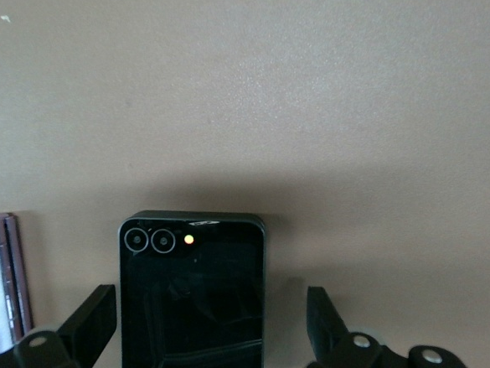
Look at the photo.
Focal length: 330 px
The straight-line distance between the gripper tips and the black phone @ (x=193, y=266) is 0.8 in.
